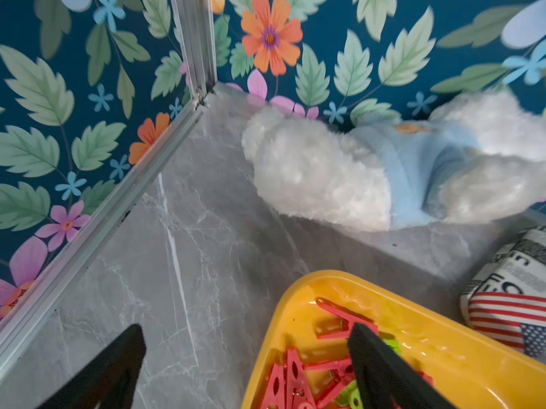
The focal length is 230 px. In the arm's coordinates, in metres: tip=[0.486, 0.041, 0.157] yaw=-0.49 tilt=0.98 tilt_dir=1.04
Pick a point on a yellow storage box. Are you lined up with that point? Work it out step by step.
Yellow storage box: pixel (448, 340)
Going straight down, the gripper lands at: (242, 339)
Gap right in the image ~ 0.170 m
Gap up in the image ~ -0.001 m
Image right, in the arm's axes = (cos(yaw), sin(yaw)) = (cos(-0.49), sin(-0.49)) = (0.882, -0.471)
Image up, in the arm's axes = (-sin(yaw), cos(yaw)) = (0.471, 0.882)
Move = gap right * image right + gap up * image up = 0.170 * (0.882, -0.471) + (-0.001) * (0.471, 0.882) = (0.149, -0.081) m
Target = tip + move = (0.486, 0.041) + (0.149, -0.081) = (0.635, -0.040) m
Distance to move = sqrt(0.149**2 + (-0.081)**2) = 0.170 m
Lined up (within 0.02 m)? 0.170 >= 0.02, so no
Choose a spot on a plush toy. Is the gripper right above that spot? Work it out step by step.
Plush toy: pixel (342, 169)
Going straight down, the gripper lands at: (242, 339)
Gap right in the image ~ 0.073 m
Gap up in the image ~ 0.107 m
Image right, in the arm's axes = (cos(yaw), sin(yaw)) = (cos(-0.49), sin(-0.49)) = (0.882, -0.471)
Image up, in the arm's axes = (-sin(yaw), cos(yaw)) = (0.471, 0.882)
Move = gap right * image right + gap up * image up = 0.073 * (0.882, -0.471) + 0.107 * (0.471, 0.882) = (0.115, 0.060) m
Target = tip + move = (0.486, 0.041) + (0.115, 0.060) = (0.601, 0.101) m
Distance to move = sqrt(0.115**2 + 0.060**2) = 0.130 m
Lined up (within 0.02 m)? 0.130 >= 0.02, so no
